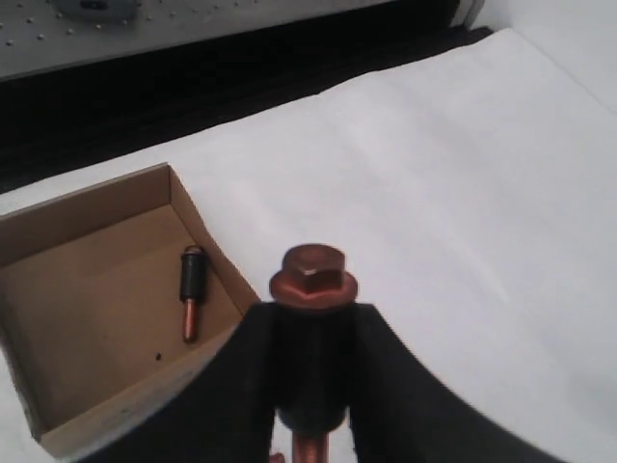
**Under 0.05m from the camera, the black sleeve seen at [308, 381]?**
no

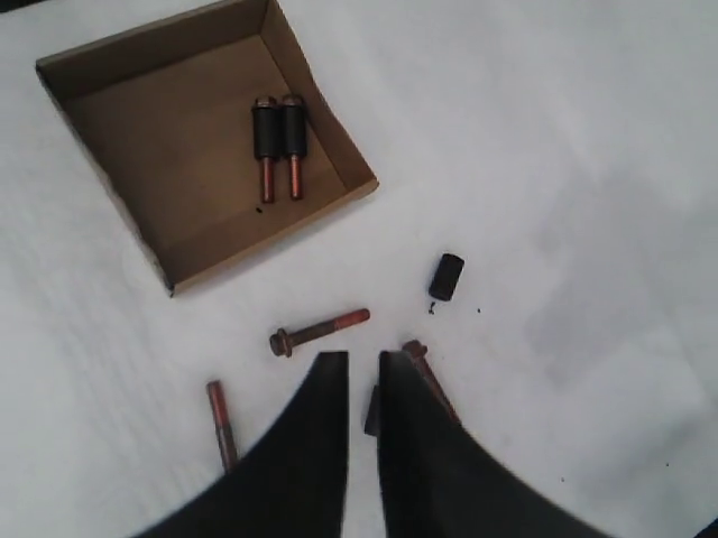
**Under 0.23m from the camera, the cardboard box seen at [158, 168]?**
no

